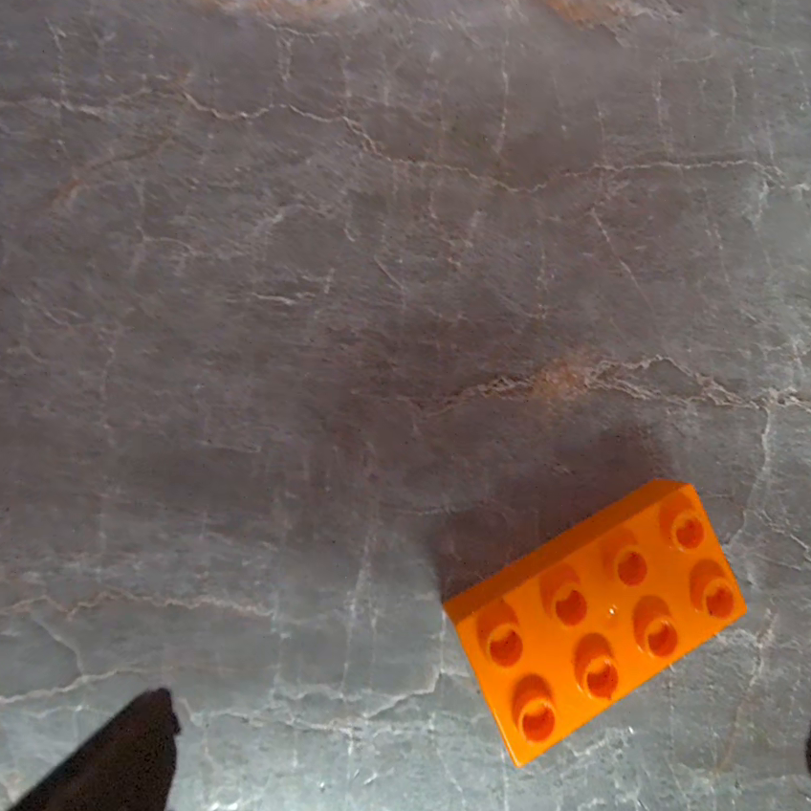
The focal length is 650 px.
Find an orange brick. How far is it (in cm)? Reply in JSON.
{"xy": [592, 622], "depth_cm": 14.4}
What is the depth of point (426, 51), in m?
0.172
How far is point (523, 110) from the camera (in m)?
0.176
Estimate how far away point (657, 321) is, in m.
0.178
